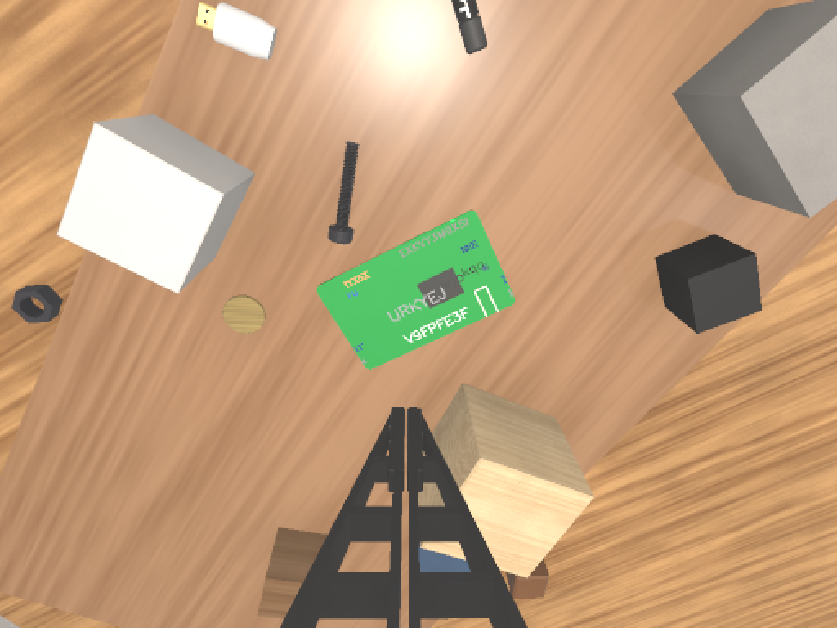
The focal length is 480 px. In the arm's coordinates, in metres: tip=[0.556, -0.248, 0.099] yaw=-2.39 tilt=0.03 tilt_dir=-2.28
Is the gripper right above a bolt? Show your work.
Bolt: pixel (345, 198)
Where the gripper would land: (401, 318)
Gap right in the image ≈ -0.025 m
Gap up in the image ≈ 0.063 m
Image right, in the arm's axes = (cos(yaw), sin(yaw)) = (cos(-2.39), sin(-2.39)) = (-0.731, -0.683)
Image up, in the arm's axes = (-sin(yaw), cos(yaw)) = (0.683, -0.731)
Move = gap right × image right + gap up × image up = -0.025 × (-0.731, -0.683) + 0.063 × (0.683, -0.731) = (0.061, -0.029) m
Target = tip + move = (0.556, -0.248) + (0.061, -0.029) = (0.617, -0.277) m
Distance to move = √(0.061² + (-0.029)²) = 0.068 m
Lined up (within 0.02 m)? 0.068 ≥ 0.02, so no
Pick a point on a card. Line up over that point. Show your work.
Card: pixel (419, 291)
Where the gripper would land: (401, 318)
Gap right in the image ≈ 0.009 m
Gap up in the image ≈ 0.015 m
Image right, in the arm's axes = (cos(yaw), sin(yaw)) = (cos(-2.39), sin(-2.39)) = (-0.731, -0.683)
Image up, in the arm's axes = (-sin(yaw), cos(yaw)) = (0.683, -0.731)
Move = gap right × image right + gap up × image up = 0.009 × (-0.731, -0.683) + 0.015 × (0.683, -0.731) = (0.004, -0.017) m
Target = tip + move = (0.556, -0.248) + (0.004, -0.017) = (0.560, -0.265) m
Distance to move = √(0.004² + (-0.017)²) = 0.017 m
Lined up already (within 0.02 m)? 0.017 < 0.02, so yes
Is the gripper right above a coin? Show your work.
Coin: pixel (244, 314)
Where the gripper would land: (401, 318)
Gap right in the image ≈ -0.078 m
Gap up in the image ≈ 0.004 m
Image right, in the arm's axes = (cos(yaw), sin(yaw)) = (cos(-2.39), sin(-2.39)) = (-0.731, -0.683)
Image up, in the arm's axes = (-sin(yaw), cos(yaw)) = (0.683, -0.731)
Move = gap right × image right + gap up × image up = -0.078 × (-0.731, -0.683) + 0.004 × (0.683, -0.731) = (0.060, 0.050) m
Target = tip + move = (0.556, -0.248) + (0.060, 0.050) = (0.616, -0.198) m
Distance to move = √(0.060² + 0.050²) = 0.078 m
Lined up (within 0.02 m)? 0.078 ≥ 0.02, so no
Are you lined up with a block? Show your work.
Block: pixel (509, 478)
Where the gripper would land: (401, 318)
Gap right in the image ≈ 0.047 m
Gap up in the image ≈ -0.049 m
Image right, in the arm's axes = (cos(yaw), sin(yaw)) = (cos(-2.39), sin(-2.39)) = (-0.731, -0.683)
Image up, in the arm's axes = (-sin(yaw), cos(yaw)) = (0.683, -0.731)
Move = gap right × image right + gap up × image up = 0.047 × (-0.731, -0.683) + (-0.049) × (0.683, -0.731) = (-0.068, 0.004) m
Target = tip + move = (0.556, -0.248) + (-0.068, 0.004) = (0.488, -0.244) m
Distance to move = √((-0.068)² + 0.004²) = 0.068 m
Lined up (within 0.02 m)? 0.068 ≥ 0.02, so no
